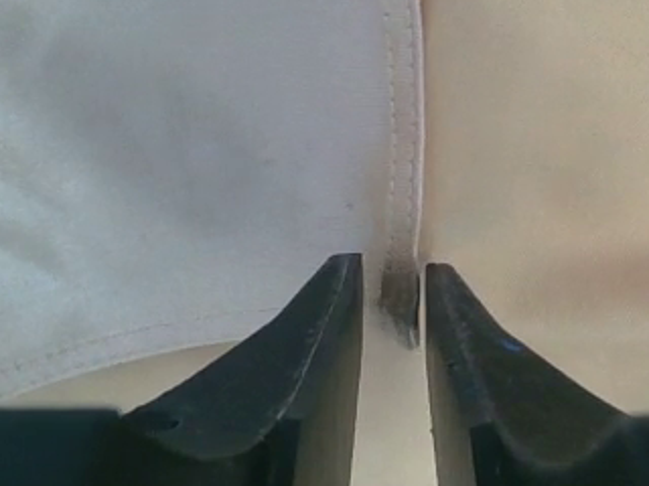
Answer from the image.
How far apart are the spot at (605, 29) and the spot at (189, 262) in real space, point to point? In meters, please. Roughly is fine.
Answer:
Estimated: 0.10 m.
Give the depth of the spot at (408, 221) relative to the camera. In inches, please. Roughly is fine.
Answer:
Estimated at 6 in.
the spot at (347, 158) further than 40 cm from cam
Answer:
No
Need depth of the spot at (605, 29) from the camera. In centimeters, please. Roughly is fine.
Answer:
Around 14 cm.
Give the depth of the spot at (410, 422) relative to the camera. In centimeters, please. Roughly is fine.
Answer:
The camera is 19 cm from the spot at (410, 422).
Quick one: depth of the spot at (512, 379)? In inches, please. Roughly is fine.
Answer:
Approximately 4 in.
